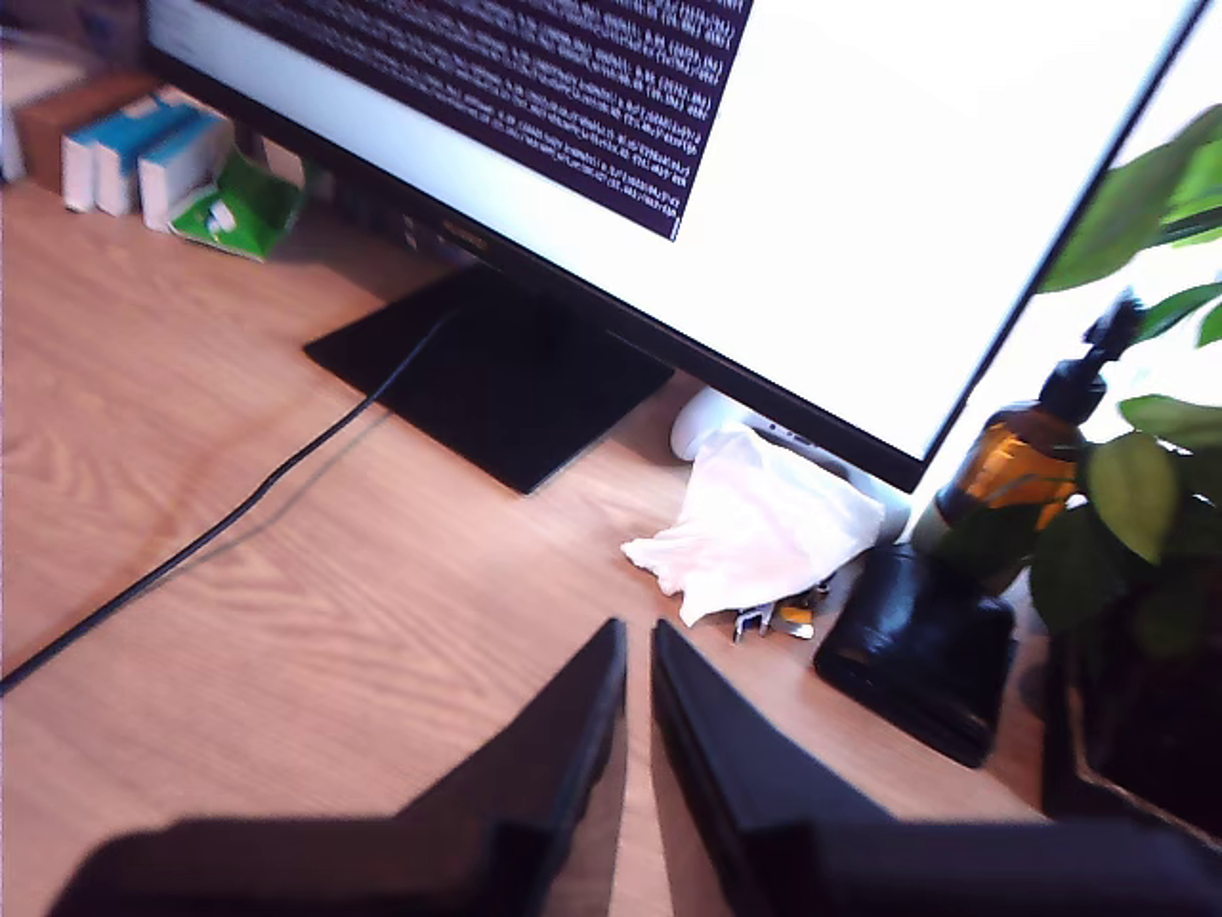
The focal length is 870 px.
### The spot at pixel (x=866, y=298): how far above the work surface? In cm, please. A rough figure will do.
19 cm

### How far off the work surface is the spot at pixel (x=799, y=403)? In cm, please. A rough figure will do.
13 cm

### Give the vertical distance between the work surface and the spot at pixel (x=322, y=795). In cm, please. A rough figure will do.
0 cm

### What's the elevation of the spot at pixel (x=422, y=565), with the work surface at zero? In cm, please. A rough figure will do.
0 cm

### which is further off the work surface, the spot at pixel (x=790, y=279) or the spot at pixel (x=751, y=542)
the spot at pixel (x=790, y=279)

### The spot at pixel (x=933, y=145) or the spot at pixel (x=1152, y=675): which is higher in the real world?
the spot at pixel (x=933, y=145)

